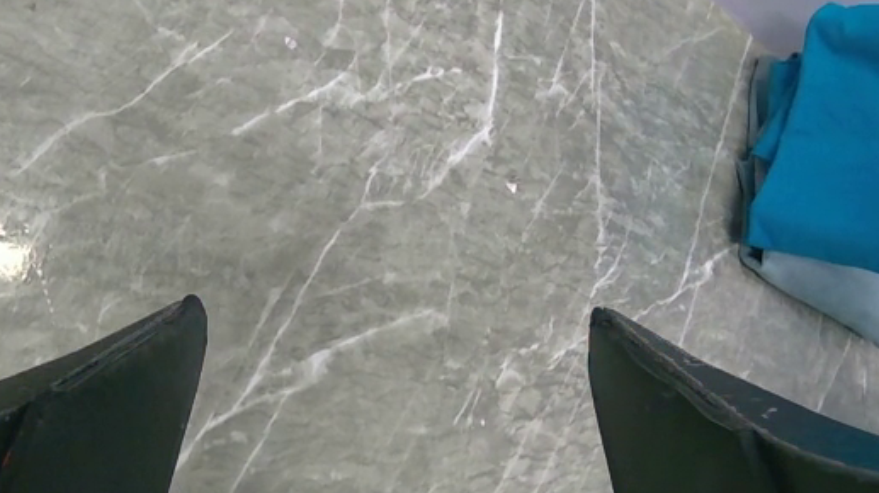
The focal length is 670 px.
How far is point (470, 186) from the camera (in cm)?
43.9
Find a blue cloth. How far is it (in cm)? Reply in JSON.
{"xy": [862, 189], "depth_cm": 54.1}
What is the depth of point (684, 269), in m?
0.562
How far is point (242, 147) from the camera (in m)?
0.353
